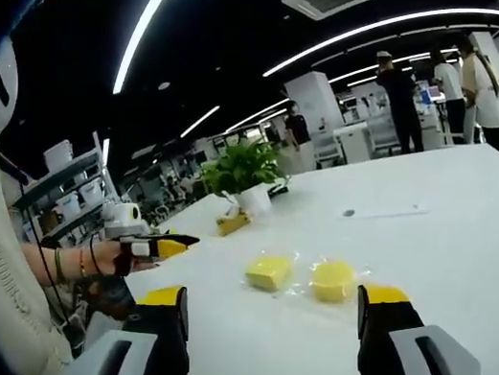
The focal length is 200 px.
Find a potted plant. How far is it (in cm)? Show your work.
Pixel: (246, 167)
Endpoints: (233, 195), (261, 143)
Size in pixels = sqrt((261 - 233)^2 + (195 - 143)^2) = 59 px
Physical size: about 26.1 cm
Distance from the camera = focal length * physical size / size in pixels = 200 * 26.1 / 59 = 88.5 cm
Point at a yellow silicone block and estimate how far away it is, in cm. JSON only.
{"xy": [333, 284], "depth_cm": 31.5}
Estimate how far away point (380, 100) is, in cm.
459.2
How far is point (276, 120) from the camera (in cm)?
532.1
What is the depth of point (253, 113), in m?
5.288
